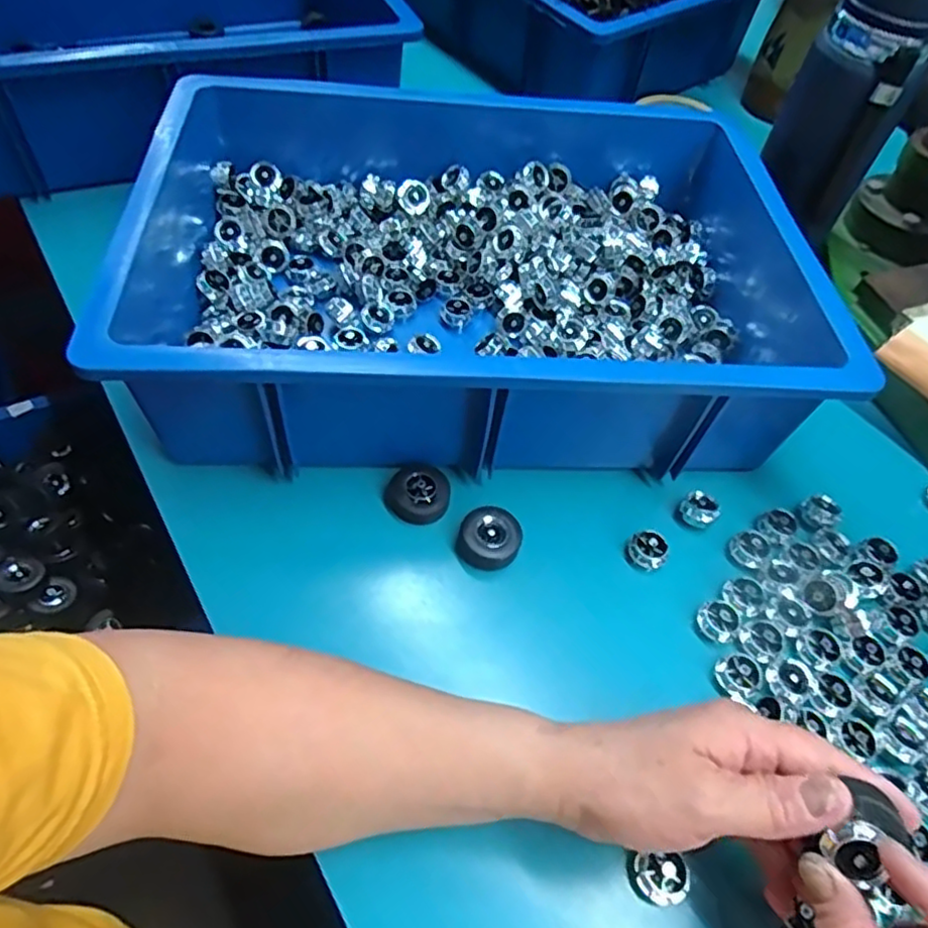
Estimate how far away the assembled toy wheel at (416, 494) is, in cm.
41.9
